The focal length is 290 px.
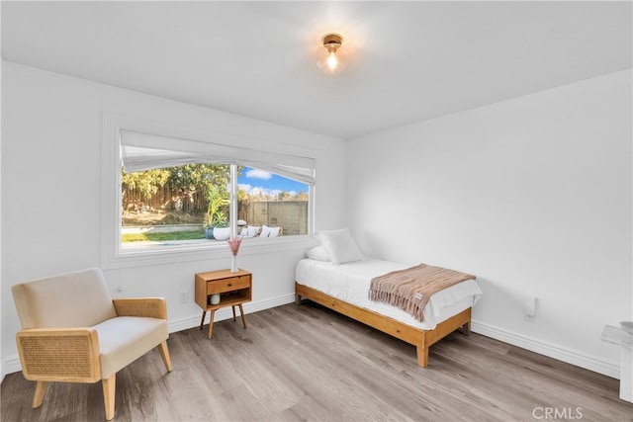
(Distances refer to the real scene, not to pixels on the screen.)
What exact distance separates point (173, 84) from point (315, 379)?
2.74m

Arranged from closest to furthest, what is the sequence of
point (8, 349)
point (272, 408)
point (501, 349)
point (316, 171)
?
point (272, 408) < point (8, 349) < point (501, 349) < point (316, 171)

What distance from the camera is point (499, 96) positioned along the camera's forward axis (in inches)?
109

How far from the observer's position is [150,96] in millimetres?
2830

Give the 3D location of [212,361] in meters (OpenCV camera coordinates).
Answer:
(-0.88, 1.27, 2.45)

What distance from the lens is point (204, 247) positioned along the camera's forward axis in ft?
10.5

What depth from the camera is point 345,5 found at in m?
1.54

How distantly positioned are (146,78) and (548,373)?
4085mm

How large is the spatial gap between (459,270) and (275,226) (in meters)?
2.27

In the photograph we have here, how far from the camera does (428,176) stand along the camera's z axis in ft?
11.5

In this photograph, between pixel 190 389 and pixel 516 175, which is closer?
pixel 190 389

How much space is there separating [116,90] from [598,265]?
440 centimetres

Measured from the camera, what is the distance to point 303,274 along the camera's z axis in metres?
3.74

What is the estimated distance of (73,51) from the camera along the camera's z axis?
2.04 meters

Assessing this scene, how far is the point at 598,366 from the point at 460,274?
119cm

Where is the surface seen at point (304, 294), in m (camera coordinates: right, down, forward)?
(-0.16, 1.08, 3.76)

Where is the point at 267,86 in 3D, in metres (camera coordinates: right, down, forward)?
(-0.44, -1.12, 2.60)

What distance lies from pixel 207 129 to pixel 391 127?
2.32 meters

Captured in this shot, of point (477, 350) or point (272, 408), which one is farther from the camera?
point (477, 350)

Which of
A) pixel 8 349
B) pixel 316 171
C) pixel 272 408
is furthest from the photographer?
pixel 316 171

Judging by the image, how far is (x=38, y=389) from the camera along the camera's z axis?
187cm

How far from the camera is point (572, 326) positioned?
8.12ft

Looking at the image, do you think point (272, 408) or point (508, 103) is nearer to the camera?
point (272, 408)
